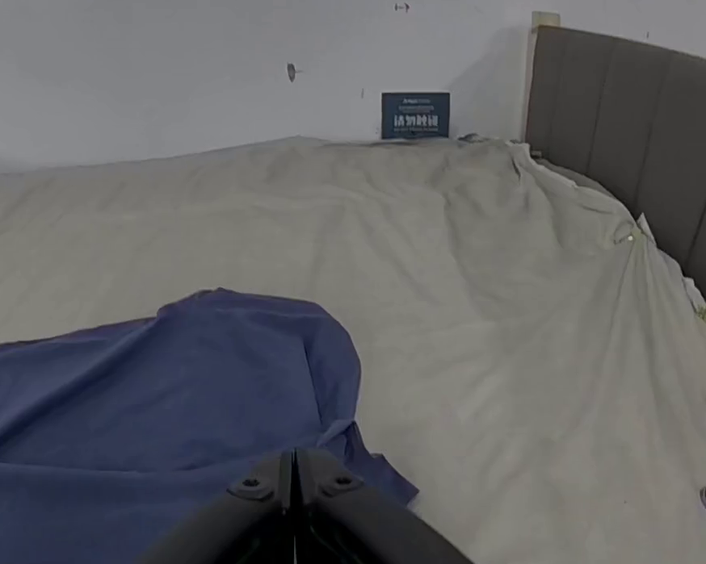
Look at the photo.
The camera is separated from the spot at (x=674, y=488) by 32cm.
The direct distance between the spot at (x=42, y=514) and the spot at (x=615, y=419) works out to 51cm.
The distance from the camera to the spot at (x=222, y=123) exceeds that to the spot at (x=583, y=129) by 30cm.
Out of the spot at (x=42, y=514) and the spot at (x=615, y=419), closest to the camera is the spot at (x=42, y=514).
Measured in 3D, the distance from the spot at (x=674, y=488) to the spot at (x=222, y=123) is 114cm.
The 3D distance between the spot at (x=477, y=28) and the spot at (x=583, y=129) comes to 43cm.
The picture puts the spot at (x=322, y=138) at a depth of 113cm.
